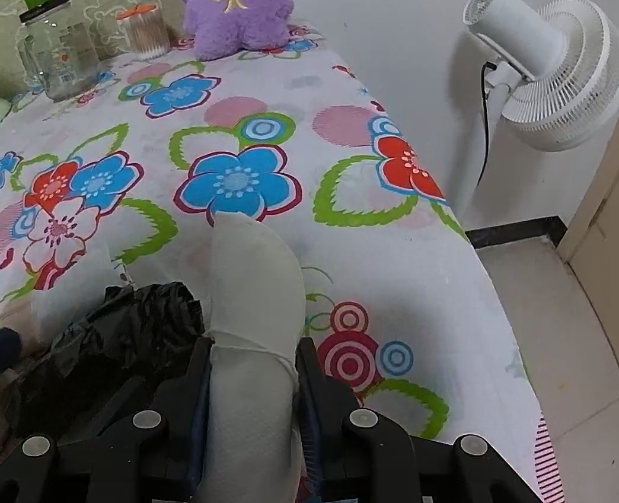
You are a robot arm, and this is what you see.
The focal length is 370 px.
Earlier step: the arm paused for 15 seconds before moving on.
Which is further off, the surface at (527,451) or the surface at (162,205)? The surface at (162,205)
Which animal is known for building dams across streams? The beaver is known for building dams.
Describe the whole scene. A black gripper holds a soft white folded item above a table with a colorful floral tablecloth. A black plastic bag lies at the lower left, and a clear jar, a small container and a purple plush toy sit toward the back. A white fan stands beside the table near the wall.
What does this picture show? It shows a gripper holding a white, soft-looking item over a table covered with a flower-patterned cloth, with a white fan in the background.
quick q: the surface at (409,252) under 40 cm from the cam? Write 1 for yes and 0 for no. 1
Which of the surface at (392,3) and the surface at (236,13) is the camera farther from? The surface at (392,3)
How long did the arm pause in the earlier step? The arm paused for 15 seconds.
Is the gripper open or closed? Closed around an item
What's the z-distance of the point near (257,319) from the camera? 9.5 cm
